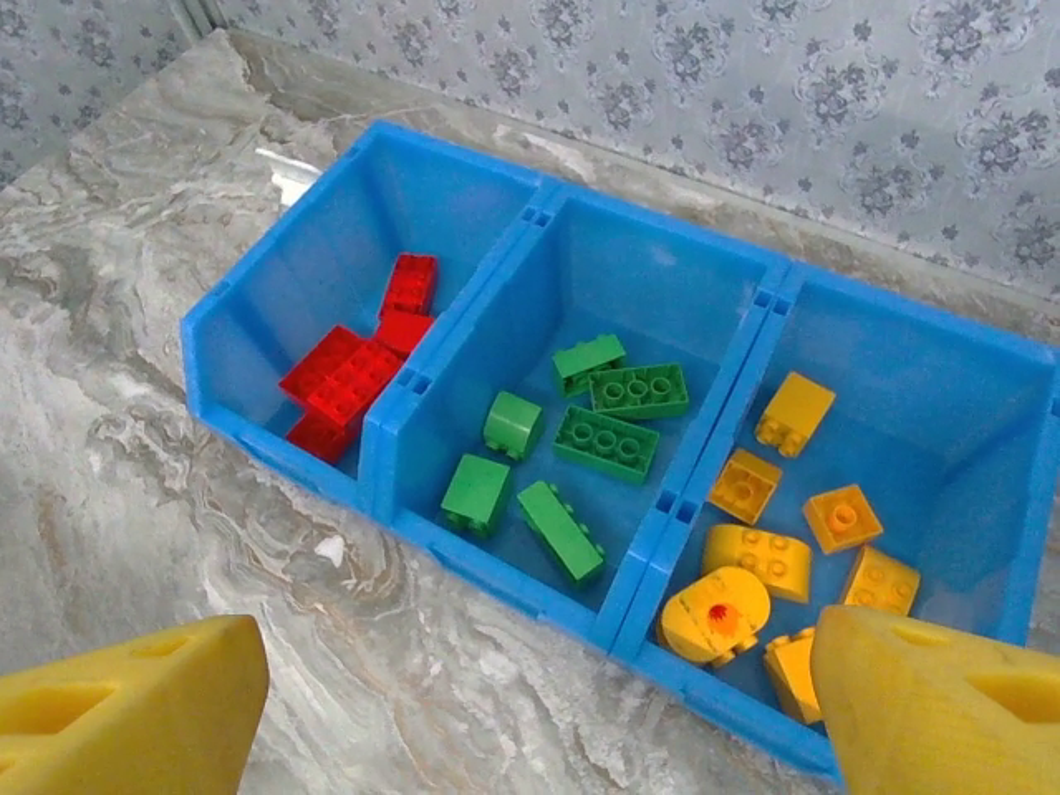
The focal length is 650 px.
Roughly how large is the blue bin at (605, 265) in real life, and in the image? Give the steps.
True size ≈ 24.4 cm
Edges: (478, 583), (650, 212)
Apparent size = √((650 - 478)² + (583 - 212)²) = 409 px
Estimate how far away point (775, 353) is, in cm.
42.1
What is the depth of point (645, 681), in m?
0.373
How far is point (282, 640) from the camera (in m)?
0.399
